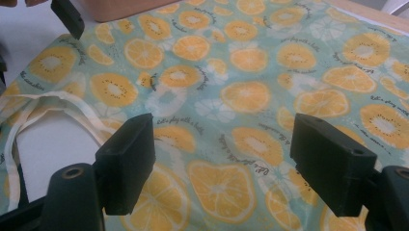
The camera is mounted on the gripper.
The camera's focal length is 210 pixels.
[request] Distance from camera to the handle @ (59, 102): does it exceed 10 inches?
[reply] no
[request] whether point (323, 59) is farther from the viewer than point (239, 211)
[reply] yes
[request] Quick one: how much further out is point (149, 128) than point (118, 181)? (in inches) Roughly is fine. Tell me briefly.
[reply] Point (149, 128) is more remote from the camera than point (118, 181) by 1 inch.
[request] For this image, determine the depth of point (149, 50). (in inches) Roughly is fine. Tell me briefly.
[reply] Point (149, 50) lies at roughly 11 inches from the camera.
